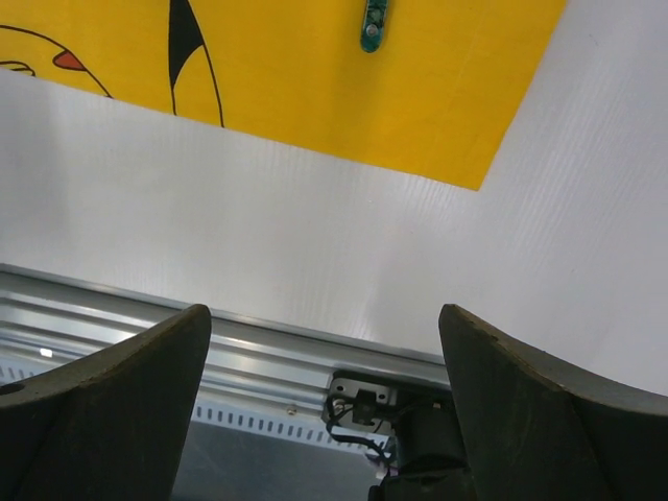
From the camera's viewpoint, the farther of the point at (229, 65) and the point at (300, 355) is the point at (300, 355).
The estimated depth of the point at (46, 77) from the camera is 0.268 m.
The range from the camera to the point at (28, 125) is 0.287 m.
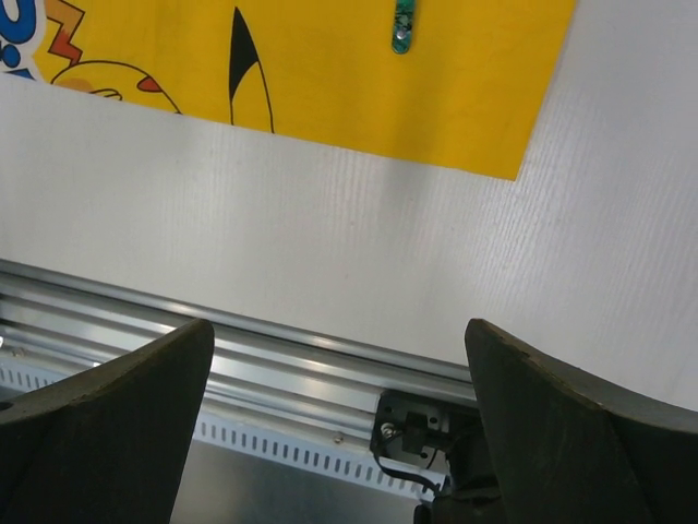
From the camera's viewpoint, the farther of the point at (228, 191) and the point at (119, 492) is the point at (228, 191).
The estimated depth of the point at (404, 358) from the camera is 0.369 m.
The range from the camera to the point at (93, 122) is 0.348 m.
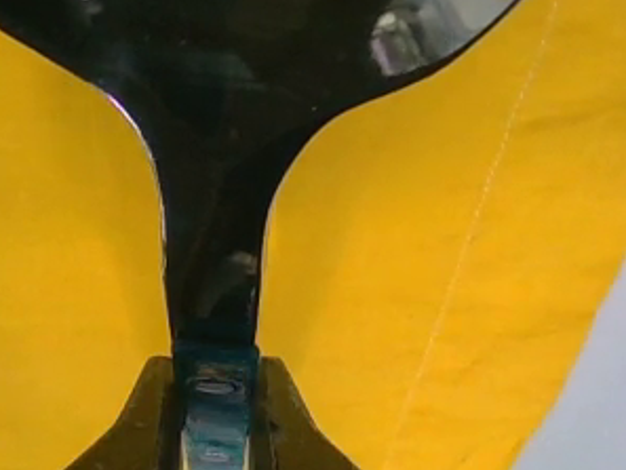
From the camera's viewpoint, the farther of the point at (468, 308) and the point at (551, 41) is the point at (468, 308).
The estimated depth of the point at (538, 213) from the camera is 0.190 m.
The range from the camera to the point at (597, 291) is 0.213 m.
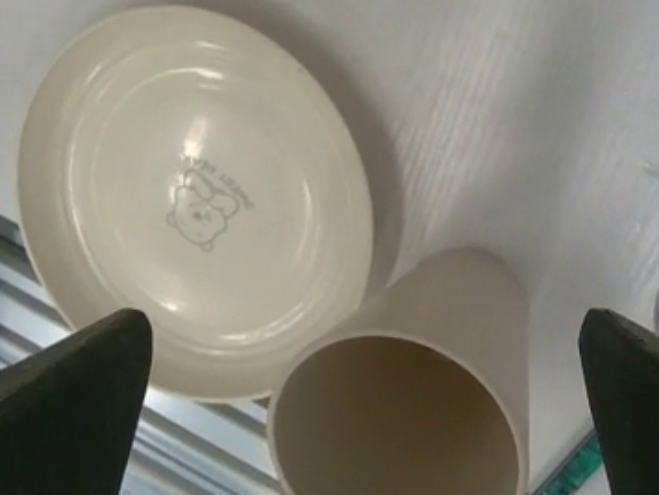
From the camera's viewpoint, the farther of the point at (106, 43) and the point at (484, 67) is the point at (106, 43).
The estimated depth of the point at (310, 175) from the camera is 0.356 m.
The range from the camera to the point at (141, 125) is 0.383 m.
